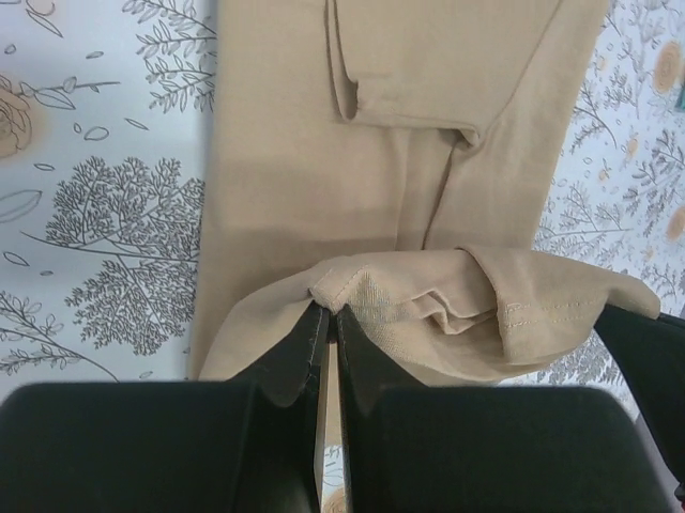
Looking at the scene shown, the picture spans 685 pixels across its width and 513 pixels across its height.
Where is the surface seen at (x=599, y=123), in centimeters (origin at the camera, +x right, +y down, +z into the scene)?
(20.4, -10.5, 31.8)

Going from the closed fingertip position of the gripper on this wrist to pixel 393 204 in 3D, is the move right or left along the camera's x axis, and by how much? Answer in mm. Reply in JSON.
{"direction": "right", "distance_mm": 34}

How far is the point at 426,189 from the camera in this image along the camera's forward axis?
240 millimetres

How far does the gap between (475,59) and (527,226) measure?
0.125 meters

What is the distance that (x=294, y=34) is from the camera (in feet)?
0.581

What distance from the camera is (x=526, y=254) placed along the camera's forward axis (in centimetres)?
20.1

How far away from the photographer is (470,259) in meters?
0.192

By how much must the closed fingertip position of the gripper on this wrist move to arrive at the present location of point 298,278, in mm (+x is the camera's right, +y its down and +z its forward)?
(-12, -11, 6)

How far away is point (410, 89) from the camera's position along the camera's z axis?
20.3 cm

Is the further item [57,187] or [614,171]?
[614,171]

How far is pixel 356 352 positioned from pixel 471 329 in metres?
0.107

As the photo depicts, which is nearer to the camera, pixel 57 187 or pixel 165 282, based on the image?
pixel 57 187

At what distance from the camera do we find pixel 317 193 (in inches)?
8.20

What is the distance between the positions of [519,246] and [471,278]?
0.426 ft

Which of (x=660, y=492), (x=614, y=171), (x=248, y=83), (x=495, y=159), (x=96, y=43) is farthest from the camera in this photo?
(x=614, y=171)

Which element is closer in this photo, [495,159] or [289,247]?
[289,247]

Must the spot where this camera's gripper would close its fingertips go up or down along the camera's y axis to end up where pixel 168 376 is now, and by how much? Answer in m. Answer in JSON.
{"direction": "down", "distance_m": 0.039}

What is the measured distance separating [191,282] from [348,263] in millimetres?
87

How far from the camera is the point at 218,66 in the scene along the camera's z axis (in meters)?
0.172

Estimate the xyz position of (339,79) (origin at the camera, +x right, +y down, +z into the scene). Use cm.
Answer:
(0.3, -8.3, 19.1)

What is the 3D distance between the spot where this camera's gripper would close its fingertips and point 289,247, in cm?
6.9

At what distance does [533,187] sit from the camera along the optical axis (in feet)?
0.932

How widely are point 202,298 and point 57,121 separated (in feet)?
0.305

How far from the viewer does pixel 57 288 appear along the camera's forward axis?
0.553 feet

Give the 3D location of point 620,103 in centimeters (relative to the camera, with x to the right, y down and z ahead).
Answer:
(22.3, -12.3, 32.3)

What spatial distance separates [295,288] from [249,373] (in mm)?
70

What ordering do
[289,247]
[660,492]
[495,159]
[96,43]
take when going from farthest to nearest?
1. [495,159]
2. [289,247]
3. [96,43]
4. [660,492]
